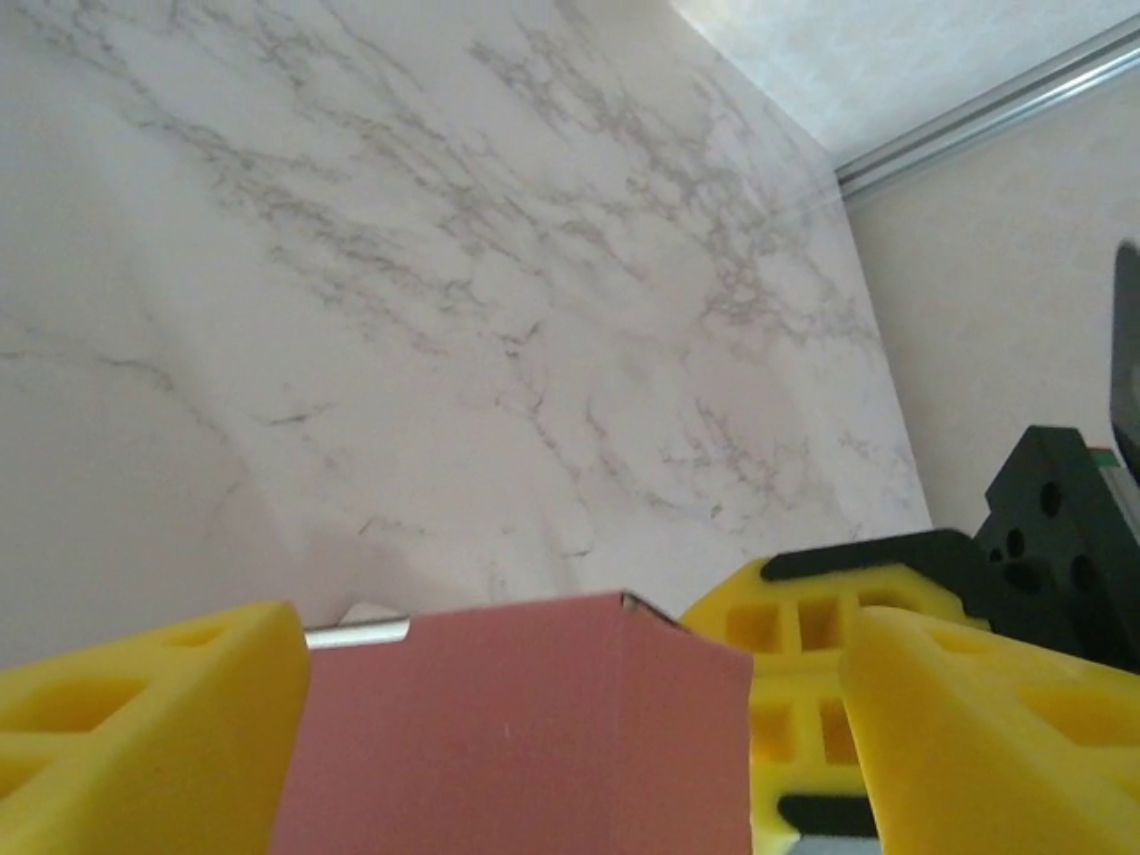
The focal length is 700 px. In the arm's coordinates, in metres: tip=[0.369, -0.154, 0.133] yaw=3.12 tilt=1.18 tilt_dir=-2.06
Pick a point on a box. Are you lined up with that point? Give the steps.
Box: pixel (576, 725)
Going straight down, the gripper lands at: (481, 654)
Error right in the picture: about 0.002 m
Error up in the picture: about -0.010 m
Picture right, in the arm's axes = (cos(yaw), sin(yaw)) = (cos(3.12), sin(3.12)) = (-1.000, 0.022)
Picture up, in the arm's axes = (-sin(yaw), cos(yaw)) = (-0.022, -1.000)
Move = error right * picture right + error up * picture up = 0.002 * (-1.000, 0.022) + (-0.010) * (-0.022, -1.000) = (-0.002, 0.010) m
Goal = tip + move = (0.369, -0.154) + (-0.002, 0.010) = (0.367, -0.144) m
Length of the move = sqrt((-0.002)^2 + 0.010^2) = 0.010 m
Lined up (within 0.02 m)? 0.010 < 0.02, so yes
